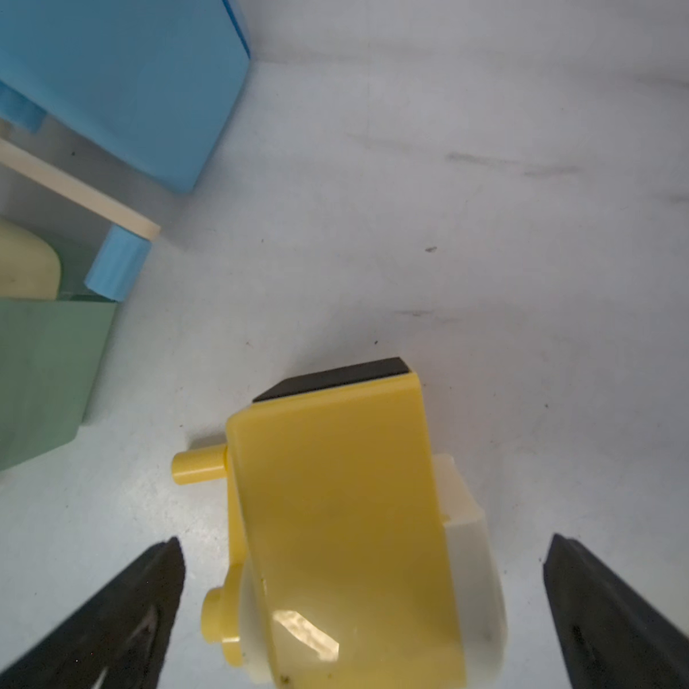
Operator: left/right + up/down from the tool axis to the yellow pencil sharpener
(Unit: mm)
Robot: Shift 1 mm left and 7 mm down.
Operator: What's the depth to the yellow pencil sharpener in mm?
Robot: Around 95 mm.
